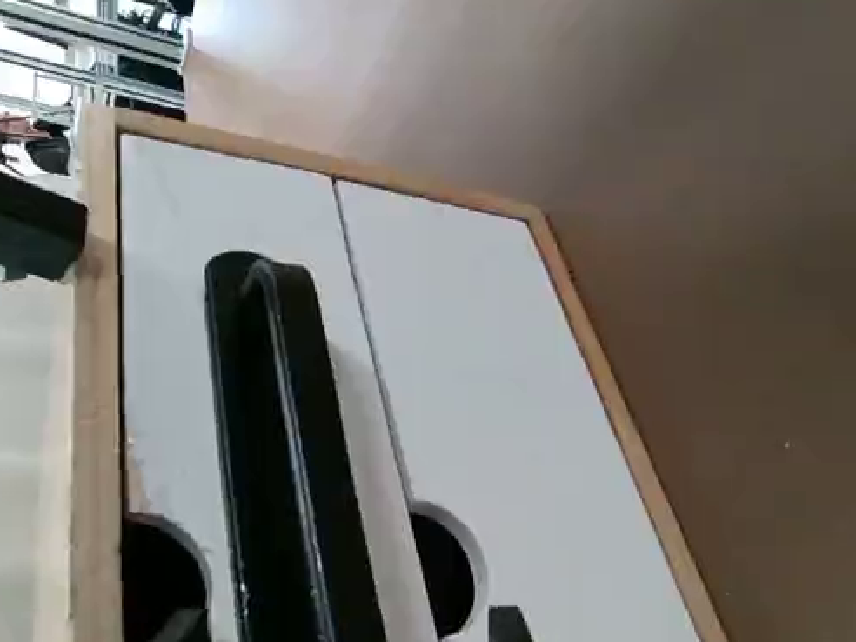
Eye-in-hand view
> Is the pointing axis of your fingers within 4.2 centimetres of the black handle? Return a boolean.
True
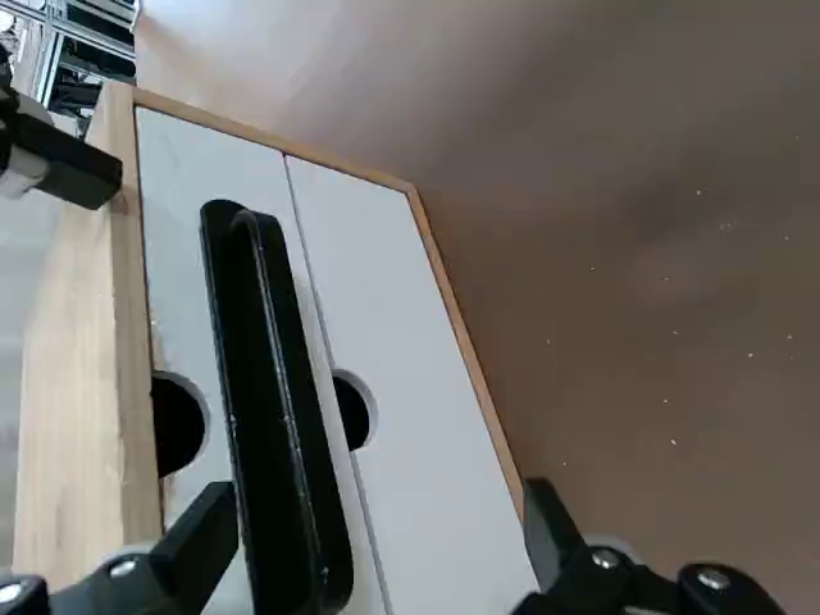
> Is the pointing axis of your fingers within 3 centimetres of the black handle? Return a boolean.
False
